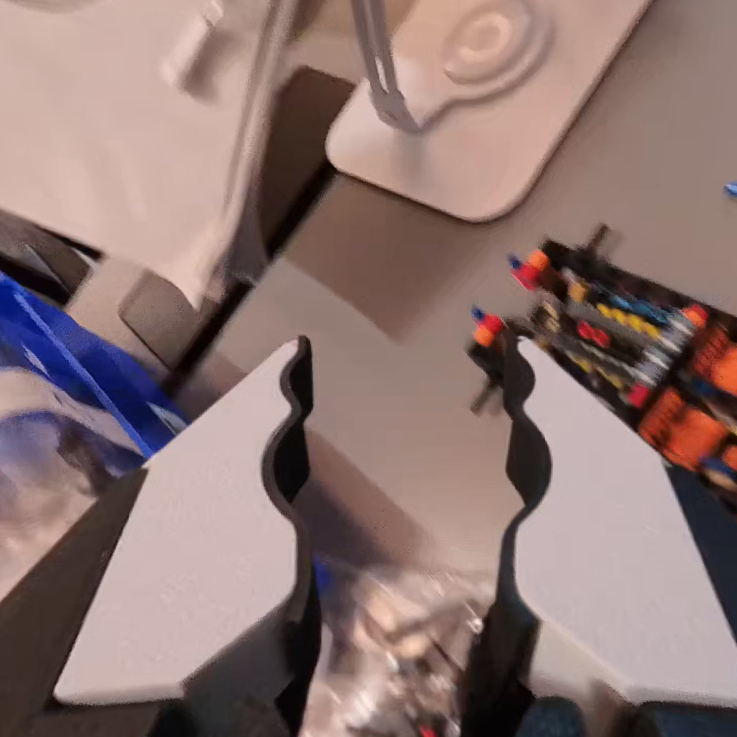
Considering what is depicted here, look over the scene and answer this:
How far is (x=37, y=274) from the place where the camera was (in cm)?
190.8

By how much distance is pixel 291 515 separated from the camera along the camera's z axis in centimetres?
8.4

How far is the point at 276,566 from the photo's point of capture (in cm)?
7.5

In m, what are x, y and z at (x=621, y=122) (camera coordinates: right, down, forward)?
(0.146, -0.138, 0.330)

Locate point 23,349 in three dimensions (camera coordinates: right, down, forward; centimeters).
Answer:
(-18.6, -0.7, 33.1)

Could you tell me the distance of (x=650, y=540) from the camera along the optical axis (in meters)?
0.075

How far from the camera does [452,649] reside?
0.850 feet

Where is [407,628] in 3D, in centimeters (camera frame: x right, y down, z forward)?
(2.1, 13.2, 27.9)

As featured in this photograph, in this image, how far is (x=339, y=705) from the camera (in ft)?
0.854

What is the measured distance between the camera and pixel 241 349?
41.5 centimetres

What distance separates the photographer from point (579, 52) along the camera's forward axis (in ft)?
1.167

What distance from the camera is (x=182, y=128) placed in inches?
9.31
